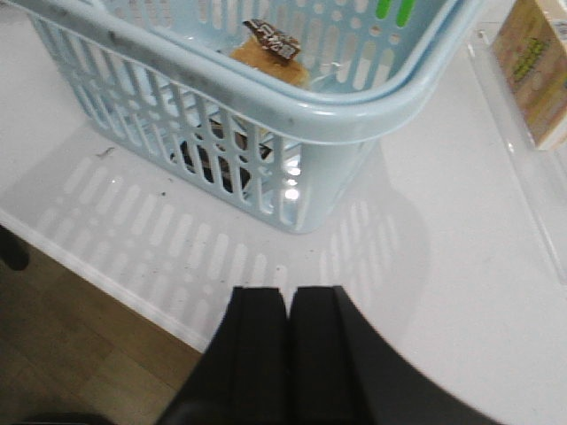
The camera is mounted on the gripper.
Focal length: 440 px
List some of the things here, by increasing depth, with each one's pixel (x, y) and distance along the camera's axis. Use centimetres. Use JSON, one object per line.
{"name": "light blue plastic basket", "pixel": [158, 79], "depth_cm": 27.7}
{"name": "brown snack package", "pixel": [282, 44], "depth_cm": 41.3}
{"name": "clear plastic tray", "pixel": [541, 175], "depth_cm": 42.9}
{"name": "cardboard box", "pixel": [530, 48], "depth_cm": 44.5}

